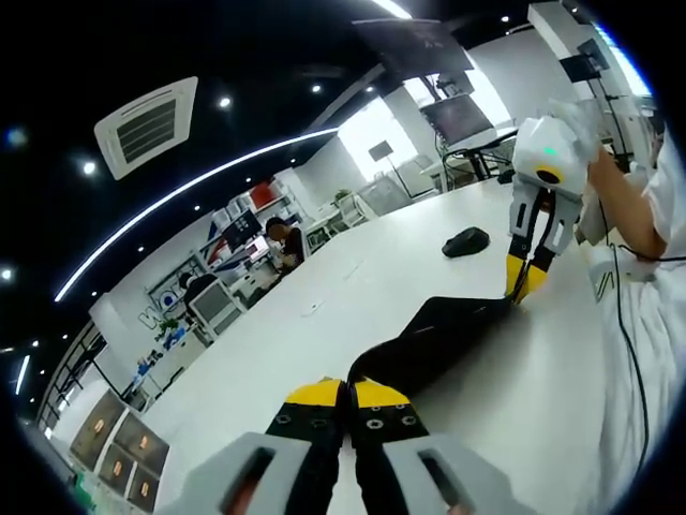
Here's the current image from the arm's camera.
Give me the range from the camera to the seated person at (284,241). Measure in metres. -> ~2.31 metres
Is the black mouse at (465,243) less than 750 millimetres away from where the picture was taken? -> yes
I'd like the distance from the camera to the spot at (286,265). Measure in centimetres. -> ~222 centimetres
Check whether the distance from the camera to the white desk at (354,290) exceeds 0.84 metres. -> no
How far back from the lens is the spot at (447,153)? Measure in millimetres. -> ~766 millimetres
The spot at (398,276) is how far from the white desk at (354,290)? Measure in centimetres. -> ~12 centimetres
